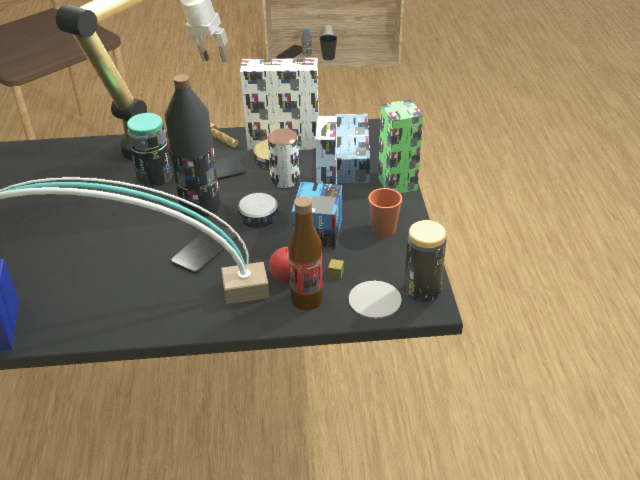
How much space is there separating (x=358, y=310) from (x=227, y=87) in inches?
83.47

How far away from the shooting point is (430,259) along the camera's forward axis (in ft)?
4.54

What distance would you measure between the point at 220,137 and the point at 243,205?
1.003 ft

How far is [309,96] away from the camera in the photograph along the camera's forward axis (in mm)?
1775

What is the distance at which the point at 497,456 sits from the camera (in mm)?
1899

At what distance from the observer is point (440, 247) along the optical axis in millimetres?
1380

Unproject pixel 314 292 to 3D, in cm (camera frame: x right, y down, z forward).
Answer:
(-1.0, 9.6, 142.5)

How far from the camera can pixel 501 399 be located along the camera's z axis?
80.03 inches

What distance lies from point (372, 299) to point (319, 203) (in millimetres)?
228

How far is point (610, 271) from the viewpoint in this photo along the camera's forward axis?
2405 millimetres

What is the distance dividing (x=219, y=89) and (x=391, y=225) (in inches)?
76.58

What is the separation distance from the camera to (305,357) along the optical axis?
2.16m

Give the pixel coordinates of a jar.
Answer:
(149, 149)

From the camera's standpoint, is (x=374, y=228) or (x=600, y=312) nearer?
(x=374, y=228)

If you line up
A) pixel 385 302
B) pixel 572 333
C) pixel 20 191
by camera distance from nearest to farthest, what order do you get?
pixel 20 191
pixel 385 302
pixel 572 333

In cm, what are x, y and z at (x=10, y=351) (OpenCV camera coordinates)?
(-55.0, 19.8, 138.3)

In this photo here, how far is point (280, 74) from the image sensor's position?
1740mm

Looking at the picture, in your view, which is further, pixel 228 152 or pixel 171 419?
pixel 171 419
